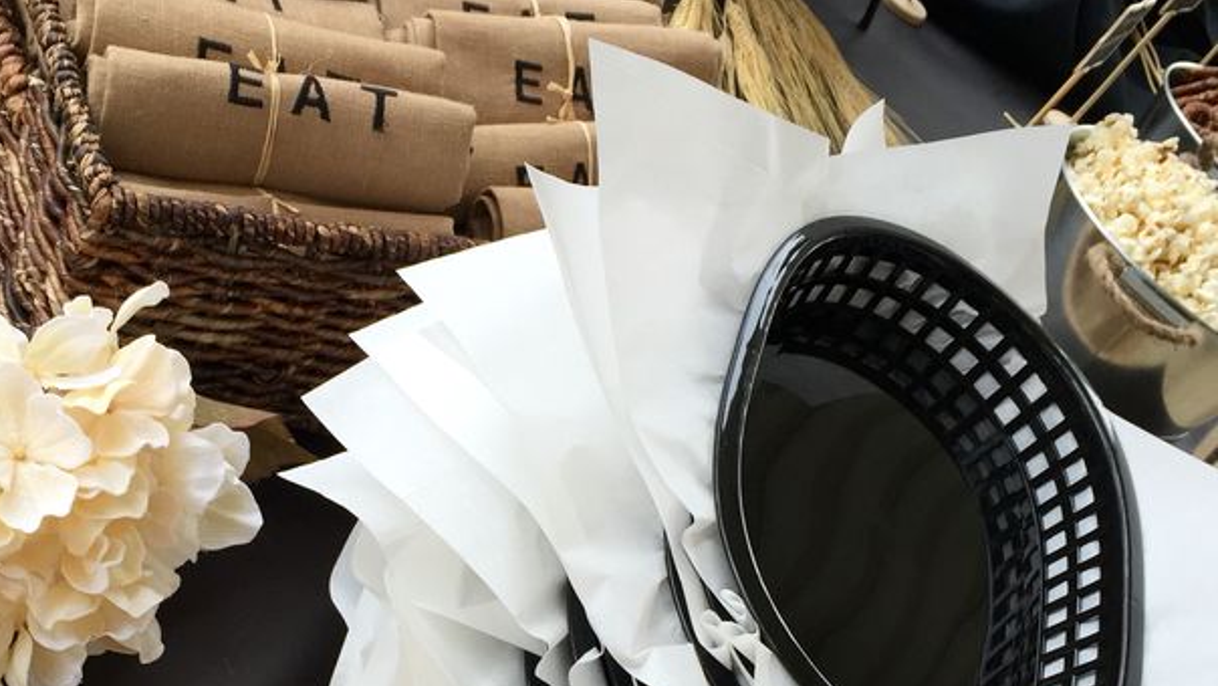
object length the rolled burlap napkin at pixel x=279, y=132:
18.0 cm
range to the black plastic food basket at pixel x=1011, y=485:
81.9 cm
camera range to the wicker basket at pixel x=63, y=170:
90.3 cm
